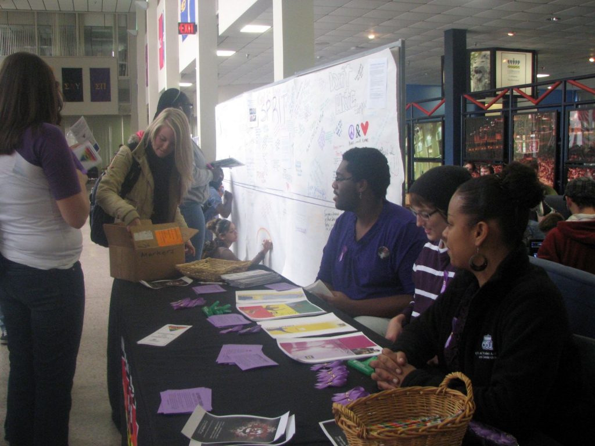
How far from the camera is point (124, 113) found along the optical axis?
15438 mm

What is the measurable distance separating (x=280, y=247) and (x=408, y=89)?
14.7 meters

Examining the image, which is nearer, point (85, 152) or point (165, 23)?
point (85, 152)

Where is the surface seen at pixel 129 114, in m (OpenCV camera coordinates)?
(-4.71, -3.05, 15.54)

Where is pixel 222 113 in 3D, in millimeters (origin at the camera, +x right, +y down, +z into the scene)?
(-794, -1156, 5852)

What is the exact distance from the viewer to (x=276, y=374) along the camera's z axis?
53.5 inches

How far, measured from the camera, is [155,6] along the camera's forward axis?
11.3 metres

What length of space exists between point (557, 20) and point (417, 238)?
28.3 feet

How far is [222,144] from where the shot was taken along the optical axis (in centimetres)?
598

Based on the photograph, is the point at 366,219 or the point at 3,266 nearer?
the point at 3,266

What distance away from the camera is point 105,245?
278 centimetres

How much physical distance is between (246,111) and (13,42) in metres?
12.5

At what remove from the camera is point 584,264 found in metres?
2.92

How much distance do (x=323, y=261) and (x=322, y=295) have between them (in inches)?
14.6

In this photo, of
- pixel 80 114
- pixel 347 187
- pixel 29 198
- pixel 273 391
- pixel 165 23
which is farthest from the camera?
pixel 80 114

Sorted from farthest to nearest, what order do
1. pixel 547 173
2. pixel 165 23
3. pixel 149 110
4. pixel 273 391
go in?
pixel 149 110 → pixel 165 23 → pixel 547 173 → pixel 273 391

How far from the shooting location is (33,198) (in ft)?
6.01

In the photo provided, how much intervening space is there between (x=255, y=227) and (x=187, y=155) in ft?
6.57

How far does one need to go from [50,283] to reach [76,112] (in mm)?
13629

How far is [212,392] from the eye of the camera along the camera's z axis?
126cm

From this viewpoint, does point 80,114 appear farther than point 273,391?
Yes

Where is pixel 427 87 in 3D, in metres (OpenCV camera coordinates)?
(4.23, -4.38, 17.98)

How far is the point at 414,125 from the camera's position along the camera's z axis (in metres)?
9.58
